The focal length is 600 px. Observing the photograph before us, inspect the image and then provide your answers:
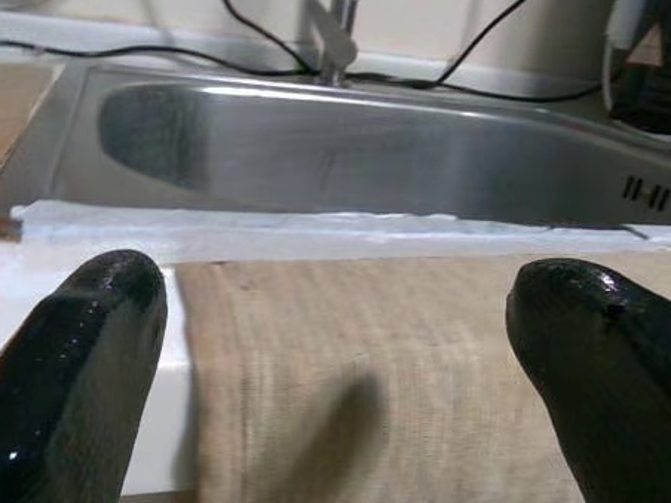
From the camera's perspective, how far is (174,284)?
155mm

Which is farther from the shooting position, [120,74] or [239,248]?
[120,74]

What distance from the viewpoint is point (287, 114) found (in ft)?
1.965

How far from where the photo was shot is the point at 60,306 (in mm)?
74

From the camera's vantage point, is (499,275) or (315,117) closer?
(499,275)

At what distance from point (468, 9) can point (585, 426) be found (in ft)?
2.416

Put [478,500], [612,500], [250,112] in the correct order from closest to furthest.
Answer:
[612,500]
[478,500]
[250,112]

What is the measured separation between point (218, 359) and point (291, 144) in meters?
0.501

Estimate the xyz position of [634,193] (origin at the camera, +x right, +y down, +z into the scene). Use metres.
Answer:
(0.273, -0.054, 0.570)

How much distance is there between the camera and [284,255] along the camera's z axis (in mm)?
180

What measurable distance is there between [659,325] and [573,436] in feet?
0.074

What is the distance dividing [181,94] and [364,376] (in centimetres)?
46.6

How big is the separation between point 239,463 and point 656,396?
3.31 inches

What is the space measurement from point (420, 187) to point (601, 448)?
604 mm

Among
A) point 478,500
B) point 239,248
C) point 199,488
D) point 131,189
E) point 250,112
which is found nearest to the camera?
point 199,488

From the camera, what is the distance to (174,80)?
1.778 feet

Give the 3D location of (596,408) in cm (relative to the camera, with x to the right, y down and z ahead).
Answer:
(3.5, 2.1, 8.4)

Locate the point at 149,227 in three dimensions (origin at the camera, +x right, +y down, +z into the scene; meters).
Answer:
(-0.058, -0.008, 0.185)

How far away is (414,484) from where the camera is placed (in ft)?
0.471

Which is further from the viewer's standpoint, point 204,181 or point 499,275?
point 204,181

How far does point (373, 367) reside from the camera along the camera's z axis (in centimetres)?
13.9

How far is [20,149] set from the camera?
0.832 feet

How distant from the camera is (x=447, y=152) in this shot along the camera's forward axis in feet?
2.193
